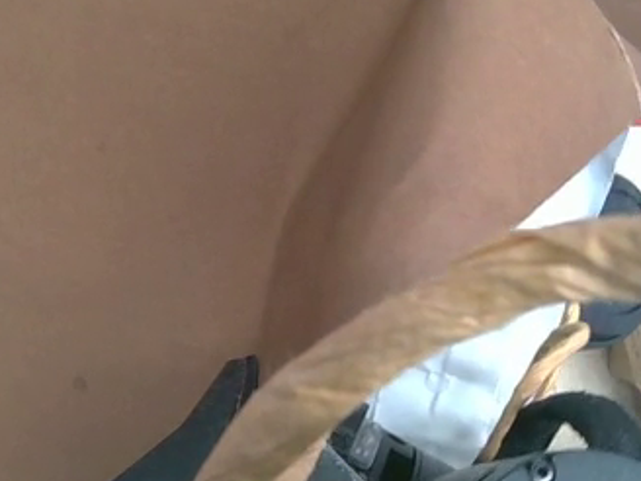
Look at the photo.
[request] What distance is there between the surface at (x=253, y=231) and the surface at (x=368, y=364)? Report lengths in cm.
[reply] Approximately 8.7 centimetres
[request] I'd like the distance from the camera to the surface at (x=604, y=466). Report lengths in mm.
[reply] Approximately 144 millimetres
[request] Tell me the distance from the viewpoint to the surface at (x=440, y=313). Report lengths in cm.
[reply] Approximately 6.8 centimetres
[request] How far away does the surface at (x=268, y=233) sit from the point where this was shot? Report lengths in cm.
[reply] Approximately 15.2 centimetres
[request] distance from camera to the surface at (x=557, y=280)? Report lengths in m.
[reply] Approximately 0.065 metres
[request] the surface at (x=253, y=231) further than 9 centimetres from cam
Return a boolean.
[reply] True
